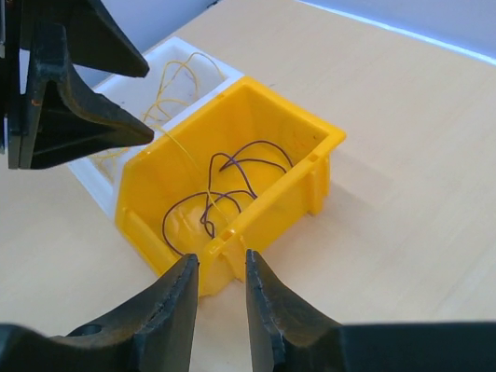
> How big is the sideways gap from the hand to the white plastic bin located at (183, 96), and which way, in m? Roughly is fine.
left: 0.05 m
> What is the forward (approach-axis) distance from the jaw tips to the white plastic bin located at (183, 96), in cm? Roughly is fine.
approx. 29 cm
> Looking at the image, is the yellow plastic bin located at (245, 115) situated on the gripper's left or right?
right
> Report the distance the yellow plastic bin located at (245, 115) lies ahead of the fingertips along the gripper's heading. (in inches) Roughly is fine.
approx. 9 in
